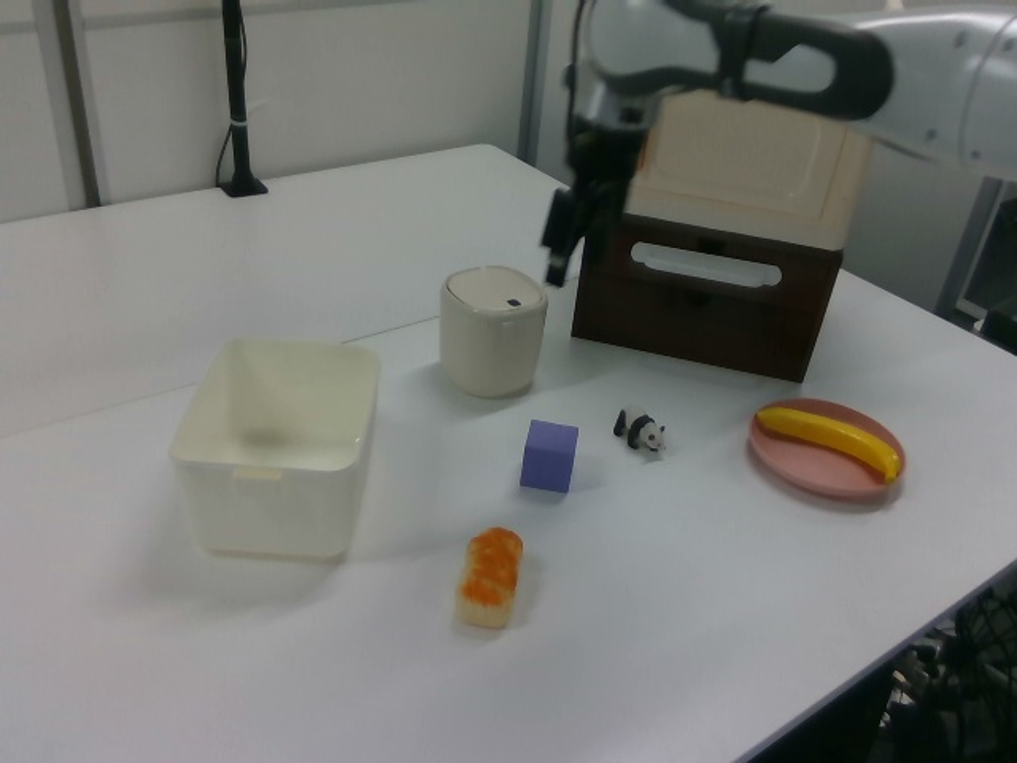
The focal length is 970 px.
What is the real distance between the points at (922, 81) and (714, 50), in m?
0.148
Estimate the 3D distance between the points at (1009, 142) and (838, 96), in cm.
11.4
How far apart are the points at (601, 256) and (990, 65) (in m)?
0.486
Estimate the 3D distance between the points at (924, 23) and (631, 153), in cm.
32.3
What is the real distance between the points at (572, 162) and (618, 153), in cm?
4.8
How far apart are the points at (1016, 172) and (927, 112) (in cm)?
7.0
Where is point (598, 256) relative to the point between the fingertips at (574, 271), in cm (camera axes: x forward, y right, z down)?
2.9, 2.8, -1.9
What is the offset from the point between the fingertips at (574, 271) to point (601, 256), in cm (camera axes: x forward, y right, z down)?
2.7, 3.1, -1.9
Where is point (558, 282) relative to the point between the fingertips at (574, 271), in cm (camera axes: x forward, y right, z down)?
-4.7, -1.9, 1.7
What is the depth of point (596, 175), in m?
0.939
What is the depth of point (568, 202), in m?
0.929
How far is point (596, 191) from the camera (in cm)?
96.2
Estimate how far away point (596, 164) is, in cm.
93.4
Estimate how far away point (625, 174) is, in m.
0.945
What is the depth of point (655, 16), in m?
0.738
